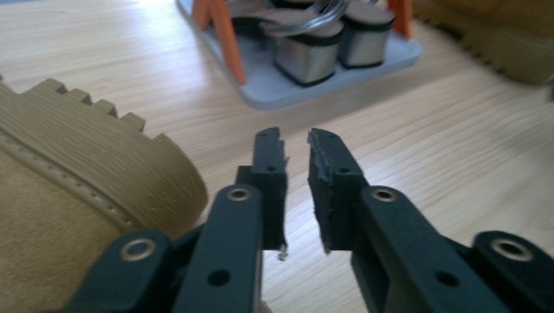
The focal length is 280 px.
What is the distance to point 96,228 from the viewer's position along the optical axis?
0.121 metres

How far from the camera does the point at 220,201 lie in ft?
0.237

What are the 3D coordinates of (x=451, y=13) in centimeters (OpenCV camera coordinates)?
(23.7, -19.4, 38.2)

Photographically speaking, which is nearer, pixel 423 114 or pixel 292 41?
pixel 292 41

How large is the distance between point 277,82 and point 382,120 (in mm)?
112

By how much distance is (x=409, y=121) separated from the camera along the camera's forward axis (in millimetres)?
285

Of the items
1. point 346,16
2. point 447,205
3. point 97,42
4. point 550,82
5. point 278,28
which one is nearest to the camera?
point 447,205

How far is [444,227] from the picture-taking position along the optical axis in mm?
216

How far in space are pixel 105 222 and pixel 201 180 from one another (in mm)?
49

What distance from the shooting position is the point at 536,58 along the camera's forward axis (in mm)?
320

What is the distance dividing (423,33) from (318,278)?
0.381 metres

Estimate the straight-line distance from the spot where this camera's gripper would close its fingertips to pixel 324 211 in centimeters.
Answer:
3.1

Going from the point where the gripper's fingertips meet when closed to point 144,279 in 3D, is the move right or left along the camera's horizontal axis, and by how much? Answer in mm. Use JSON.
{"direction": "left", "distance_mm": 28}

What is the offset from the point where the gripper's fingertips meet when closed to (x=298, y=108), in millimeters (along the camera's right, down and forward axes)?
(17, -43, 174)

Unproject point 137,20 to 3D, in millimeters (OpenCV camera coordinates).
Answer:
(-174, -171, 351)

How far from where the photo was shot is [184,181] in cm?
14.5

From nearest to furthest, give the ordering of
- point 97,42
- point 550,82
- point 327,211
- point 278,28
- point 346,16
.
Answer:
1. point 327,211
2. point 278,28
3. point 346,16
4. point 97,42
5. point 550,82

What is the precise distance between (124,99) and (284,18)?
169mm

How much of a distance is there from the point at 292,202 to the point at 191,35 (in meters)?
0.248

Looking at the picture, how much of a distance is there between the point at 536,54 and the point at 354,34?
21.8 cm

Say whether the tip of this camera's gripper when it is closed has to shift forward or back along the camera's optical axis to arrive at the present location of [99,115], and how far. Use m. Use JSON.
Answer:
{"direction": "forward", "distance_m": 0.029}

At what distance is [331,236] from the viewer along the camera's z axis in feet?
0.279

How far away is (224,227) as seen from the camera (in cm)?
6.3

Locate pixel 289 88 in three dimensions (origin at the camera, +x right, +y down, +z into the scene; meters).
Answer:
(0.013, -0.069, 0.286)

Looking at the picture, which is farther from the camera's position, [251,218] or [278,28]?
[278,28]

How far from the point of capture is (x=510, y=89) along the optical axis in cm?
33.6

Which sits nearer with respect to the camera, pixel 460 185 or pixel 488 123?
pixel 460 185
